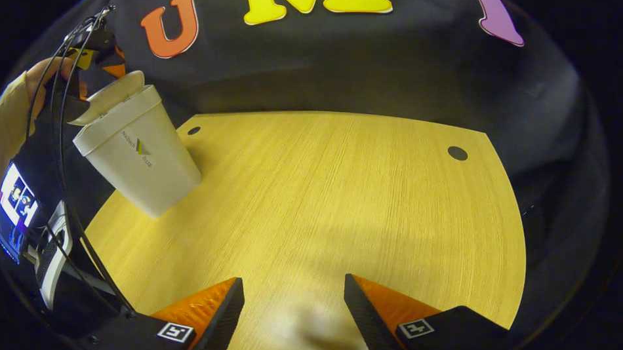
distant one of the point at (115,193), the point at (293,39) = the point at (115,193)
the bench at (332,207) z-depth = 14.6 inches
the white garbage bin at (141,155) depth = 12.4 inches
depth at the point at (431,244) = 11.3 inches
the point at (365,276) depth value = 10.7 inches
